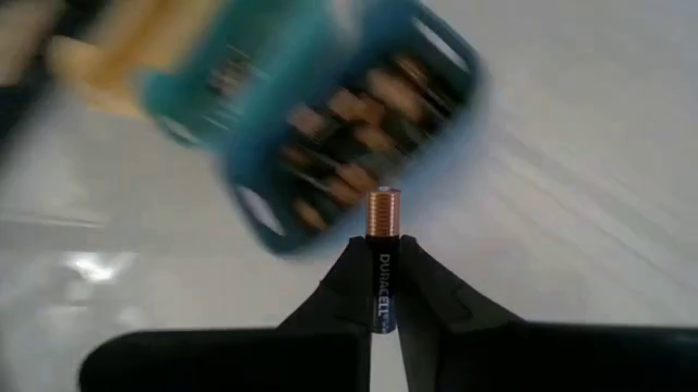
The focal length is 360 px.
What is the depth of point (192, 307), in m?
0.295
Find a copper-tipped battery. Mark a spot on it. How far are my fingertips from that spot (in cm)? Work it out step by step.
Where the fingertips would meet: at (381, 255), depth ≈ 10.9 cm
Copper-tipped battery: at (384, 199), depth ≈ 9.9 cm
Ahead = object depth - fingertip depth = 9.9 - 10.9 = -1.0 cm
Right of the fingertips ≈ 0.0 cm
Down from the fingertips ≈ -1.7 cm
Total distance = √(ahead² + right² + down²) = √((-1.0)² + 0.0² + (-1.7)²) = 2.0 cm
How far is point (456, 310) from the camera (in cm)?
6.2
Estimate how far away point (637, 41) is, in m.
0.205
